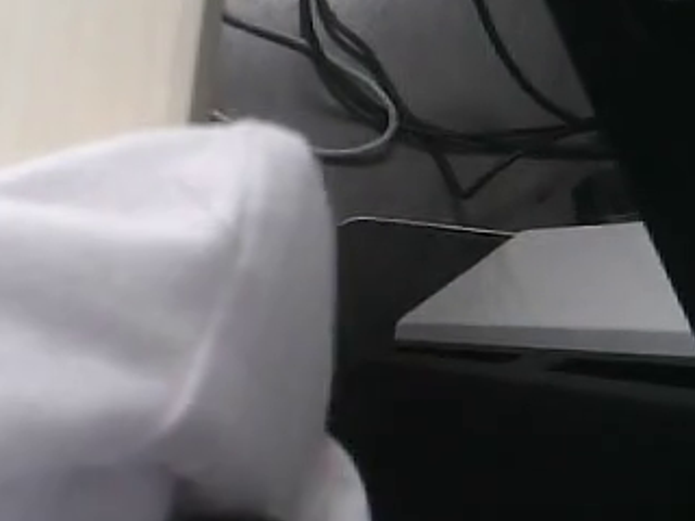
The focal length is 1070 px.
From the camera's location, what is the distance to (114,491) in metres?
0.106

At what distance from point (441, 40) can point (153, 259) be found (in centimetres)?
79.4

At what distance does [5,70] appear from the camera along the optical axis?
0.116 m

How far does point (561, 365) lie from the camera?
0.470 meters

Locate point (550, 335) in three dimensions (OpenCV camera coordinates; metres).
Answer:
(0.092, 0.035, 0.504)

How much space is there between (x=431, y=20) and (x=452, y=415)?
542mm

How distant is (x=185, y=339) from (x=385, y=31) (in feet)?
2.596

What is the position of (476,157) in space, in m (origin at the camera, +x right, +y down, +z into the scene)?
(0.099, -0.080, 0.859)

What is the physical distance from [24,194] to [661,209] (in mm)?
162

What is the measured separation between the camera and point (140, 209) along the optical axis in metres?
0.106

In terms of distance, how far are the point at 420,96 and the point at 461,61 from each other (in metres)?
0.042

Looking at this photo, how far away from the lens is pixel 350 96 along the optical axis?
0.866m

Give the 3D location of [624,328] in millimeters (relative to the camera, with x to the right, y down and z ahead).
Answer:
(114, 29, 464)

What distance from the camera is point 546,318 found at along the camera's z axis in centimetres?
52.3

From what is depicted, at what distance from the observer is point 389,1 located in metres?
0.875

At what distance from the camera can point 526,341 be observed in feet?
1.689

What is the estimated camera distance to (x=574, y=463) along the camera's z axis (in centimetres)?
32.0

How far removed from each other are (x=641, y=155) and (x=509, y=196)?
638mm
